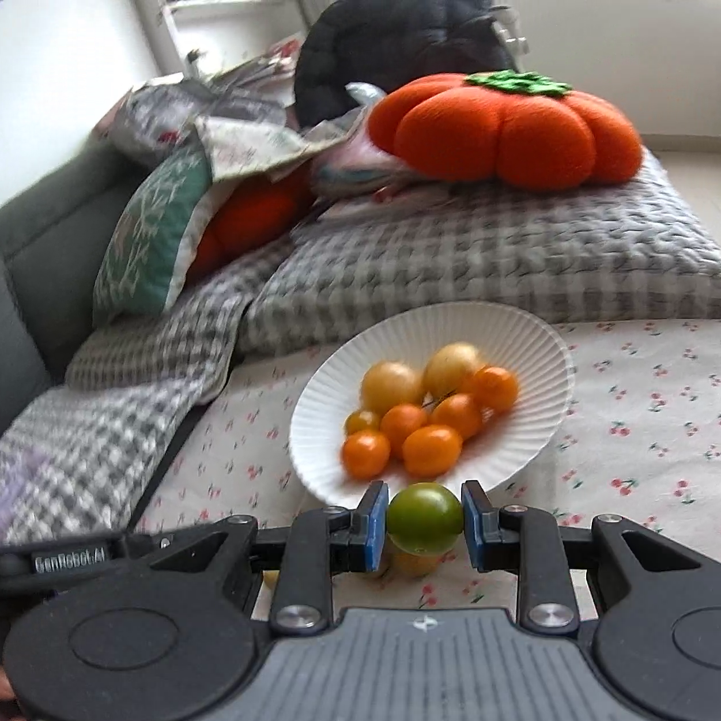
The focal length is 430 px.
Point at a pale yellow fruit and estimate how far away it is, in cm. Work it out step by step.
Position in the image: (460, 360)
Endpoints: (426, 390), (473, 346)
Span in the image = √((473 - 426)² + (390 - 346)²) = 64 px
True span ≈ 4.8 cm
Depth = focal length × true span / span in the image = 430 × 4.8 / 64 = 32.2 cm
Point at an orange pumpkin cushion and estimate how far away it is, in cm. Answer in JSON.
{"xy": [521, 128], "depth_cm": 38.6}
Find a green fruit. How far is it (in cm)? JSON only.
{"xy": [425, 513], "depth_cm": 12.9}
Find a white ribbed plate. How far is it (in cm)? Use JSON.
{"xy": [512, 339], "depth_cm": 33.5}
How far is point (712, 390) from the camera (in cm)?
27.8
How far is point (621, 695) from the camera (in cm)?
3.9
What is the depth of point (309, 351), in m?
0.47
